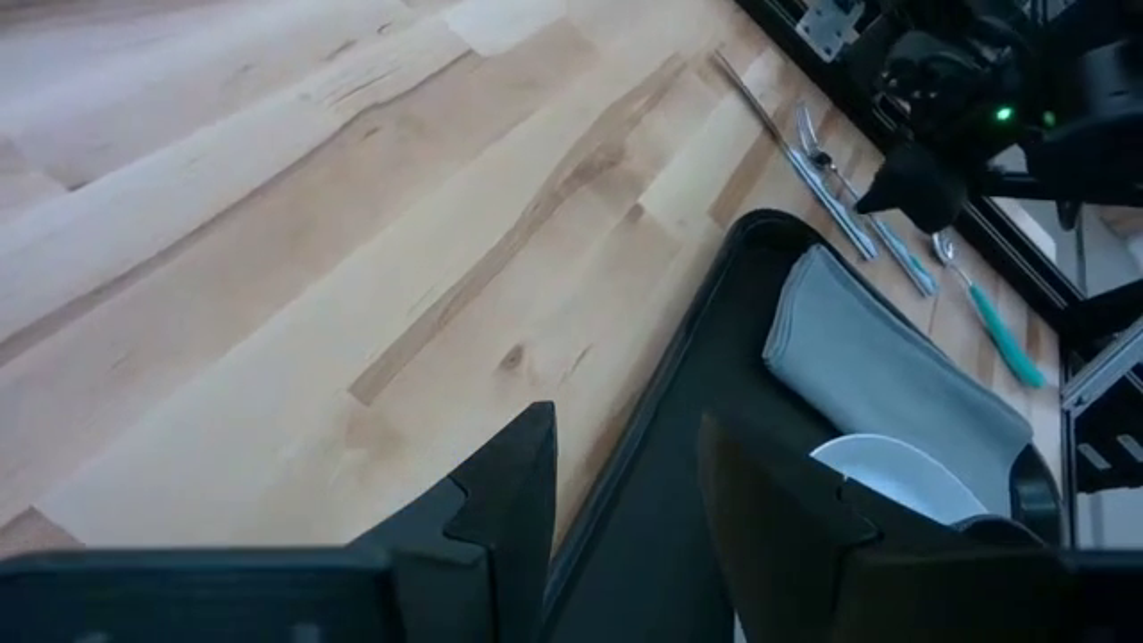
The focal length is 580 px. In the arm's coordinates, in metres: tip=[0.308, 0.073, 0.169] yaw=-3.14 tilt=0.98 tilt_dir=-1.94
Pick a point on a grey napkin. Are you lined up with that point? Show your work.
Grey napkin: at (847, 356)
Spot straight below the gripper: (406, 559)
Offset right in the image ≈ 0.287 m
Offset up in the image ≈ 0.156 m
Image right, in the arm's axes = (cos(yaw), sin(yaw)) = (cos(-3.14), sin(-3.14)) = (-1.000, -0.002)
Image up, in the arm's axes = (-sin(yaw), cos(yaw)) = (0.002, -1.000)
Move = offset right × image right + offset up × image up = 0.287 × (-1.000, -0.002) + 0.156 × (0.002, -1.000) = (-0.287, -0.157) m
Target = tip + move = (0.308, 0.073) + (-0.287, -0.157) = (0.021, -0.084) m
Distance to move = √((-0.287)² + (-0.157)²) = 0.327 m
Lined up (within 0.02 m)? 0.327 ≥ 0.02, so no
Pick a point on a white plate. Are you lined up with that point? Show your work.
White plate: at (879, 461)
Spot straight below the gripper: (406, 559)
Offset right in the image ≈ 0.285 m
Offset up in the image ≈ 0.077 m
Image right, in the arm's axes = (cos(yaw), sin(yaw)) = (cos(-3.14), sin(-3.14)) = (-1.000, -0.002)
Image up, in the arm's axes = (-sin(yaw), cos(yaw)) = (0.002, -1.000)
Move = offset right × image right + offset up × image up = 0.285 × (-1.000, -0.002) + 0.077 × (0.002, -1.000) = (-0.285, -0.078) m
Target = tip + move = (0.308, 0.073) + (-0.285, -0.078) = (0.023, -0.005) m
Distance to move = √((-0.285)² + (-0.078)²) = 0.295 m
Lined up (within 0.02 m)? 0.295 ≥ 0.02, so no
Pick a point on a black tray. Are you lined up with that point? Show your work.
Black tray: at (636, 590)
Spot straight below the gripper: (406, 559)
Offset right in the image ≈ 0.111 m
Offset up in the image ≈ -0.005 m
Image right, in the arm's axes = (cos(yaw), sin(yaw)) = (cos(-3.14), sin(-3.14)) = (-1.000, -0.002)
Image up, in the arm's axes = (-sin(yaw), cos(yaw)) = (0.002, -1.000)
Move = offset right × image right + offset up × image up = 0.111 × (-1.000, -0.002) + (-0.005) × (0.002, -1.000) = (-0.111, 0.005) m
Target = tip + move = (0.308, 0.073) + (-0.111, 0.005) = (0.197, 0.078) m
Distance to move = √((-0.111)² + 0.005²) = 0.111 m
Lined up (within 0.02 m)? 0.111 ≥ 0.02, so no
